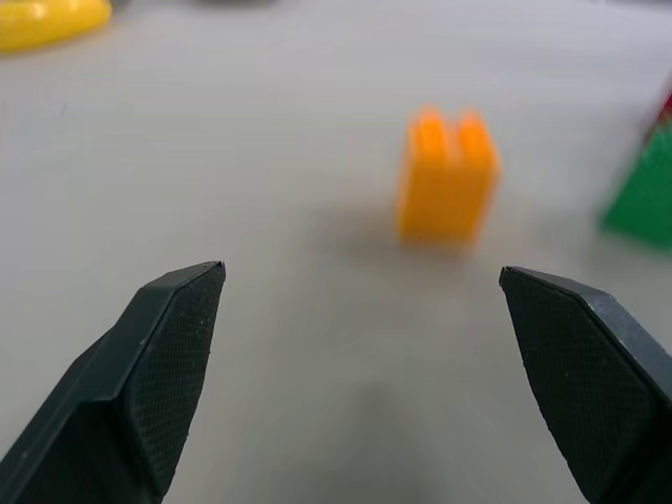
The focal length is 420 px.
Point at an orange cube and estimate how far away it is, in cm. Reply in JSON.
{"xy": [452, 165], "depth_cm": 15.4}
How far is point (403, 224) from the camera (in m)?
0.174
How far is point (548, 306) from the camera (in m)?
0.081
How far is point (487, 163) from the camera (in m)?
0.152
